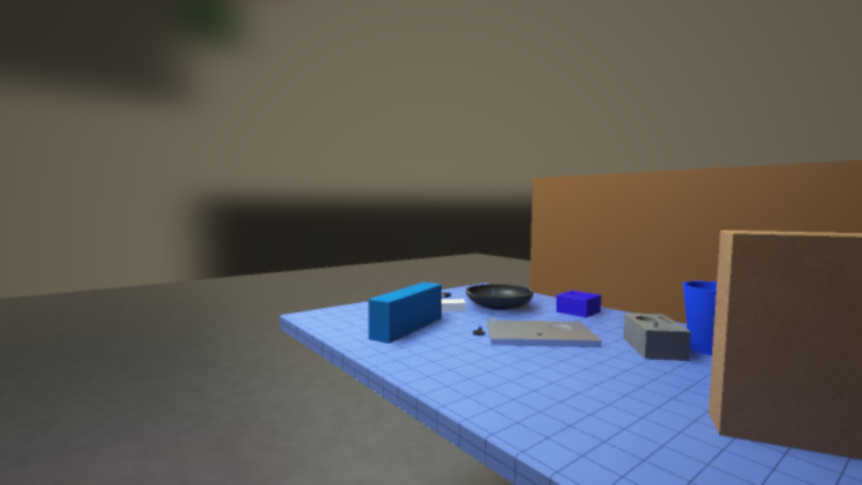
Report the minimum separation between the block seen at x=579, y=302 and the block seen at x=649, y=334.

13.0 cm.

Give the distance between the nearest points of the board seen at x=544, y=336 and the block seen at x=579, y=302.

7.6 cm.

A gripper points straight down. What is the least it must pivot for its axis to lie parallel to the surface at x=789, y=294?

0 deg.

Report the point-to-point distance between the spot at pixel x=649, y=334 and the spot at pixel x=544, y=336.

15.4 cm.

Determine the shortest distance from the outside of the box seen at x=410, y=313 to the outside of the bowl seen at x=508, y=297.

8.8 cm.

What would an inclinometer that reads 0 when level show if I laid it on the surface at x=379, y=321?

90 deg.

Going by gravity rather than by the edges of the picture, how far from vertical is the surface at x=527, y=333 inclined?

89 deg.

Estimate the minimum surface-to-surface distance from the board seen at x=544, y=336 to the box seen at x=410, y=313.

9.5 cm.

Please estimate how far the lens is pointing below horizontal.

5 deg.

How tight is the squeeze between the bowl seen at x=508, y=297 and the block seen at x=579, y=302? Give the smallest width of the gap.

4.8 cm.

